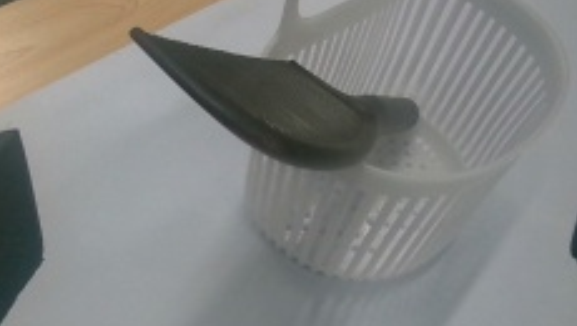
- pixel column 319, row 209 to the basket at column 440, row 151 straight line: 12cm.
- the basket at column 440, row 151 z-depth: 31cm.
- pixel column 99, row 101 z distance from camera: 30cm.
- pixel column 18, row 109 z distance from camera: 28cm.
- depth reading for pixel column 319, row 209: 21cm.
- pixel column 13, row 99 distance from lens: 31cm.
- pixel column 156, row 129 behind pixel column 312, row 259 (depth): 5cm.
